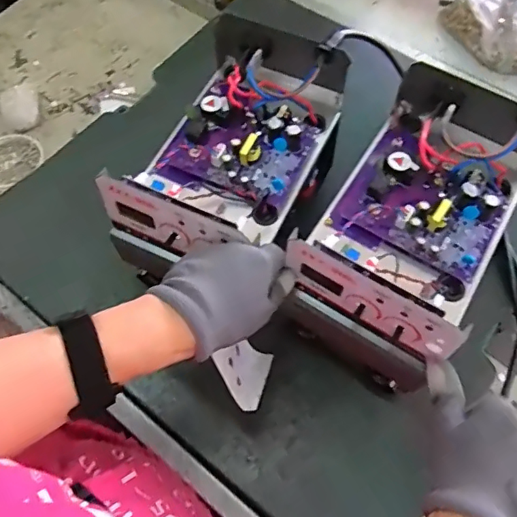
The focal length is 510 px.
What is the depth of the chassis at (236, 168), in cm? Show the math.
Edges: (315, 43), (139, 272)
True size ≈ 28.6 cm
Size in pixels = sqrt((315 - 139)^2 + (272 - 43)^2) = 289 px
Distance from the camera = focal length * true size / size in pixels = 510 * 28.6 / 289 = 50.5 cm
